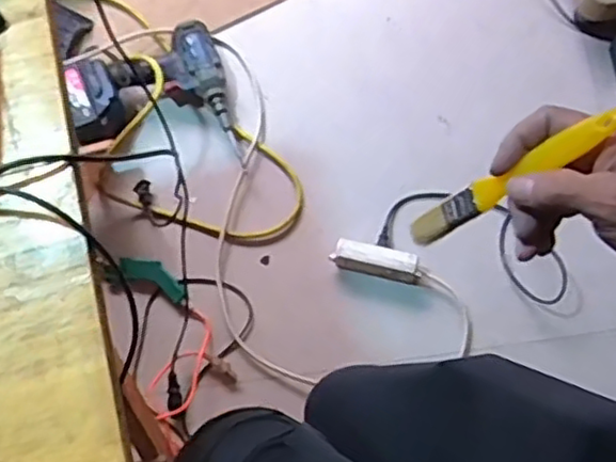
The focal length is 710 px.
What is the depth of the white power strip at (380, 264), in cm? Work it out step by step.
Endpoints: (330, 254), (420, 275)
Real size ~ 13.4 cm
Size in pixels = sqrt((420 - 330)**2 + (275 - 254)**2) = 92 px
Distance = focal length * real size / size in pixels = 710 * 13.4 / 92 = 103.4 cm
